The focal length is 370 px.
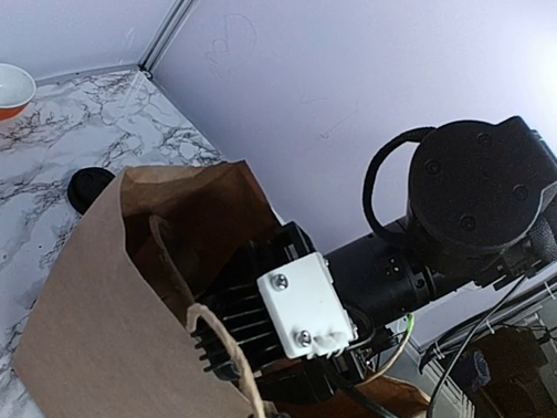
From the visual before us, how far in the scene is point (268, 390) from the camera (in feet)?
0.660

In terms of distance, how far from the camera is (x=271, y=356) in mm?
141

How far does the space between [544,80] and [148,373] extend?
2.439ft

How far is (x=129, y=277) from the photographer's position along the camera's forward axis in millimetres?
160

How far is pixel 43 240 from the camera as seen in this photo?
43.1cm

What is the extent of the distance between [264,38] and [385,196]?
419 mm

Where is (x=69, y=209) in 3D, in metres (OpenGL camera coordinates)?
(-0.304, 0.003, -0.485)

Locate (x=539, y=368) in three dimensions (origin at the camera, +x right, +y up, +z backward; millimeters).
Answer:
(2178, -1267, -2366)

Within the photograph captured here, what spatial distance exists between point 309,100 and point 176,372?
0.676 m

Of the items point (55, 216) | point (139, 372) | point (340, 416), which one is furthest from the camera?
point (55, 216)

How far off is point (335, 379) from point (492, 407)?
11.124ft

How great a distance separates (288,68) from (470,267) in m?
0.680

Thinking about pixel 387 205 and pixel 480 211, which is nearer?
pixel 480 211

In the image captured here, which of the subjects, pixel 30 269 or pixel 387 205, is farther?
pixel 387 205

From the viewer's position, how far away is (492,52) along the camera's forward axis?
570mm

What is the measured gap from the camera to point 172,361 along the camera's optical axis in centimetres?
16.0

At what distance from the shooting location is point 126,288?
161 mm

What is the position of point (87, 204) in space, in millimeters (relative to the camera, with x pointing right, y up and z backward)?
(-275, 10, -492)

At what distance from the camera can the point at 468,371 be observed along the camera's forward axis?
219.1 cm

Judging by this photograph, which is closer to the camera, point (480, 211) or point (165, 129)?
point (480, 211)

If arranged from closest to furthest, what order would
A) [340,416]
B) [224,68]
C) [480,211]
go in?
[480,211], [340,416], [224,68]

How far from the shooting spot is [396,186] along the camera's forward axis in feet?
2.430

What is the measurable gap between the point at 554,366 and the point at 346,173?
2.293 ft
